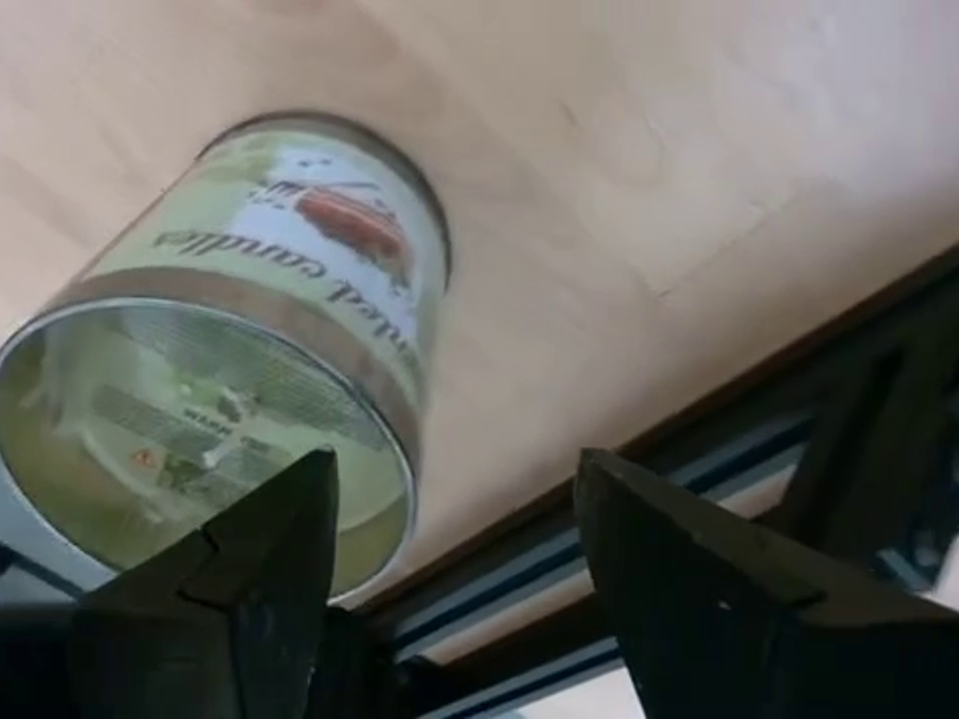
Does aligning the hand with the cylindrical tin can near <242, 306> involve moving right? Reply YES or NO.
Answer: NO.
